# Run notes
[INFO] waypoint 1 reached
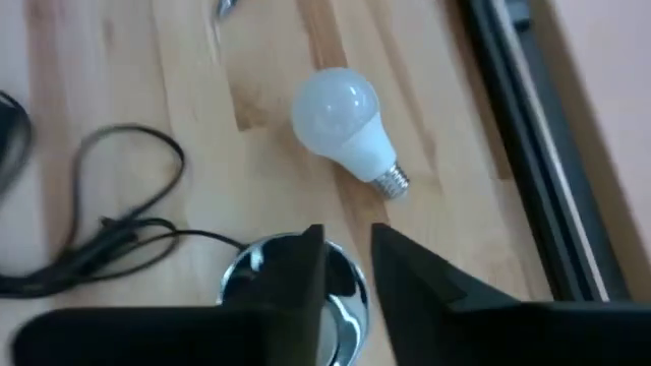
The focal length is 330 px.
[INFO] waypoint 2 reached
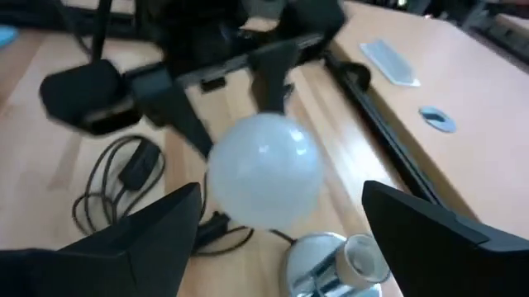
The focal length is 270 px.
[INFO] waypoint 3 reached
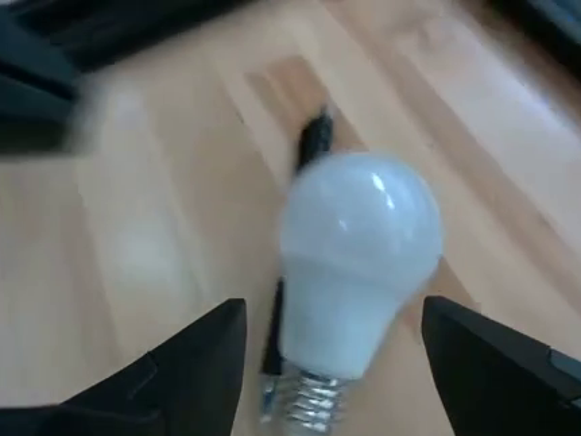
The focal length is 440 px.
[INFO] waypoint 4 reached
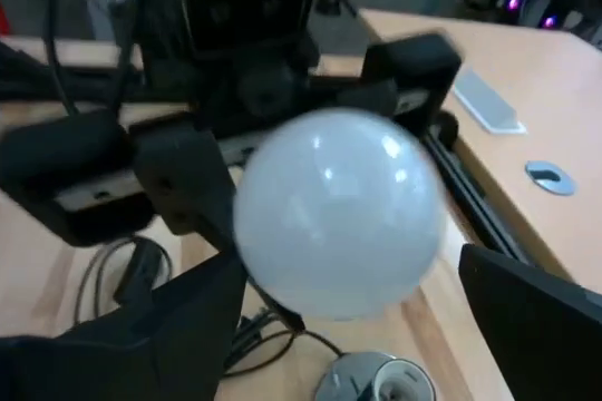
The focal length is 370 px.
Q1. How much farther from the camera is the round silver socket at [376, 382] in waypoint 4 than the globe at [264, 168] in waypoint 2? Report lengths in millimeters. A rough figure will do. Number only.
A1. 92

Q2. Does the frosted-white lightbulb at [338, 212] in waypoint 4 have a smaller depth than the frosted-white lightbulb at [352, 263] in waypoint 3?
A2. Yes

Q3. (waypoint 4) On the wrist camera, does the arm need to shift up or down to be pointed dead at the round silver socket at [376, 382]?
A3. down

